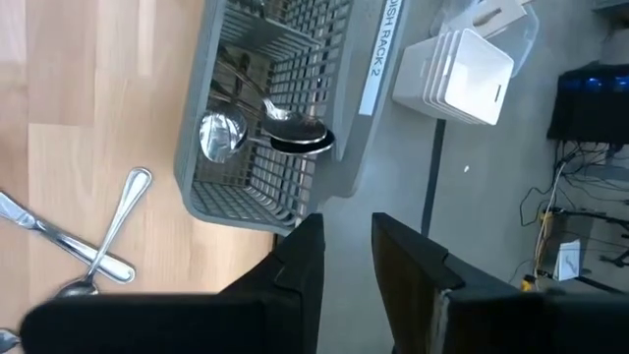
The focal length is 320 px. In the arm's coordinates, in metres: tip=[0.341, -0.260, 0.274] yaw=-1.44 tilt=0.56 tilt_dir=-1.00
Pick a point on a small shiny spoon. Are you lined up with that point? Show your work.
Small shiny spoon: at (82, 286)
Going straight down, the gripper lands at: (201, 164)
Error right in the image ~ -0.116 m
Error up in the image ~ -0.116 m
Image right, in the arm's axes = (cos(yaw), sin(yaw)) = (cos(-1.44), sin(-1.44)) = (0.130, -0.991)
Image up, in the arm's axes = (-sin(yaw), cos(yaw)) = (0.991, 0.130)
Move = error right * image right + error up * image up = -0.116 * (0.130, -0.991) + (-0.116) * (0.991, 0.130) = (-0.130, 0.100) m
Goal = tip + move = (0.341, -0.260) + (-0.130, 0.100) = (0.211, -0.160) m
Distance to move = sqrt((-0.130)**2 + 0.100**2) = 0.164 m
Lined up (within 0.02 m)? 0.164 >= 0.02, so no
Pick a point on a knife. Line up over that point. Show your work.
Knife: at (116, 269)
Going straight down, the gripper lands at: (201, 164)
Error right in the image ~ -0.087 m
Error up in the image ~ -0.106 m
Image right, in the arm's axes = (cos(yaw), sin(yaw)) = (cos(-1.44), sin(-1.44)) = (0.130, -0.991)
Image up, in the arm's axes = (-sin(yaw), cos(yaw)) = (0.991, 0.130)
Move = error right * image right + error up * image up = -0.087 * (0.130, -0.991) + (-0.106) * (0.991, 0.130) = (-0.116, 0.072) m
Goal = tip + move = (0.341, -0.260) + (-0.116, 0.072) = (0.225, -0.188) m
Distance to move = sqrt((-0.116)**2 + 0.072**2) = 0.137 m
Lined up to begin with (within 0.02 m)? 0.137 >= 0.02, so no
